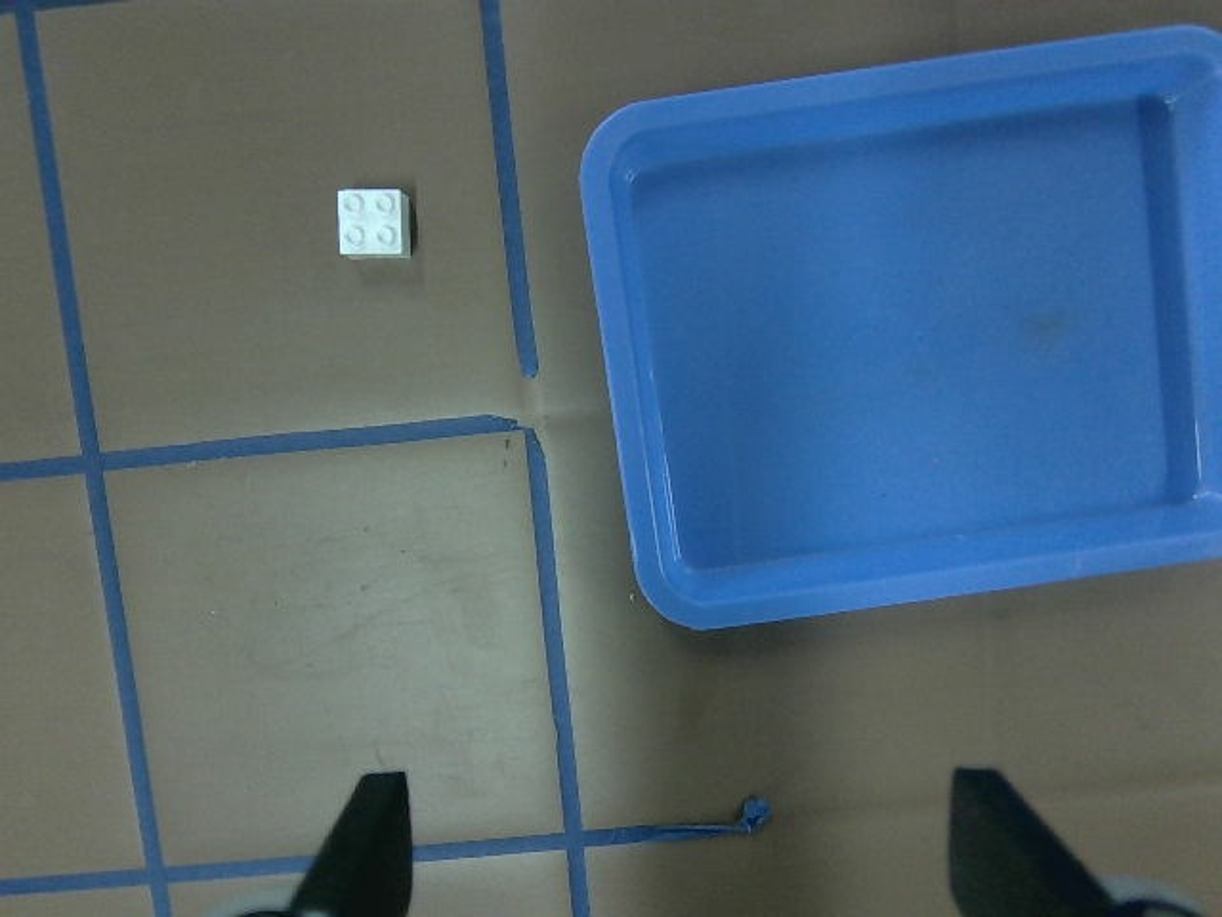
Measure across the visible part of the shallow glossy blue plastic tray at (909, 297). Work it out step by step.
Actual size ≈ 26.5 cm
Edges: (894, 67), (967, 591)
Apparent size = √((967 - 894)² + (591 - 67)²) = 529 px
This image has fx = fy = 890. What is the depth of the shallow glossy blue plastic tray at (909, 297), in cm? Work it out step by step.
Distance from the camera = focal length · actual size / apparent size = 890 · 26.5 / 529 = 44.6 cm
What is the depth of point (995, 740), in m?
0.497
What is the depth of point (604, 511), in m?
0.484
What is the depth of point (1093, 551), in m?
0.457
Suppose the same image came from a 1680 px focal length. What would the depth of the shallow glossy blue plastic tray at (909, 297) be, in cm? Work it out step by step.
Distance from the camera = focal length · actual size / apparent size = 1680 · 26.5 / 529 = 84.2 cm
